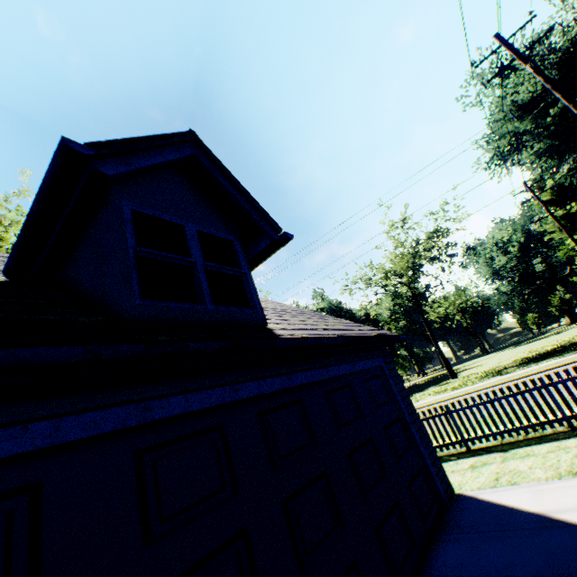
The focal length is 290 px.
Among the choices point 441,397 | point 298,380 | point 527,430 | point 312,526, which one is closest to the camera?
point 312,526

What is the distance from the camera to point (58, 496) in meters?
1.87

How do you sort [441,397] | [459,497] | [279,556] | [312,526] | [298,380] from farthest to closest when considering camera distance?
1. [441,397]
2. [459,497]
3. [298,380]
4. [312,526]
5. [279,556]

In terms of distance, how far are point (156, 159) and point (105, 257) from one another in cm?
142

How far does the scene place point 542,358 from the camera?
2309cm

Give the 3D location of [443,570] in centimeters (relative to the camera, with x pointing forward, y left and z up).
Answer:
(395, -212, -386)

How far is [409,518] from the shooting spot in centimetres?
453

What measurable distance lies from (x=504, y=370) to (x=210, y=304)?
94.0 ft

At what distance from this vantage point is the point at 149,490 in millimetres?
2236

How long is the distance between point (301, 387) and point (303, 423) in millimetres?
500

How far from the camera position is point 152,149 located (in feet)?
12.4

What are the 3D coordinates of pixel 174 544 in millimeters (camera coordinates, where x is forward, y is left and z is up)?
(2186, 864, -1936)

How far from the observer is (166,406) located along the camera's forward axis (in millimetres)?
2602

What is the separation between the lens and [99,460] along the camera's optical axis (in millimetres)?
2107

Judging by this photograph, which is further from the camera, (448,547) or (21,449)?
(448,547)

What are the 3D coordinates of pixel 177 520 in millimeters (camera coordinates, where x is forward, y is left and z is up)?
(2273, 877, -1829)

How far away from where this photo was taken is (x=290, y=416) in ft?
12.3

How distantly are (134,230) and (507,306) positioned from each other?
9097 cm

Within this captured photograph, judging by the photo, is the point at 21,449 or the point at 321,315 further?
the point at 321,315

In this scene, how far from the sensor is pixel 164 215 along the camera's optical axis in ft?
13.4

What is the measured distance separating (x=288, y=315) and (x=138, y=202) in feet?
12.6

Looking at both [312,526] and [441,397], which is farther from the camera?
[441,397]

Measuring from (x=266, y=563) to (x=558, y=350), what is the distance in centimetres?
3125
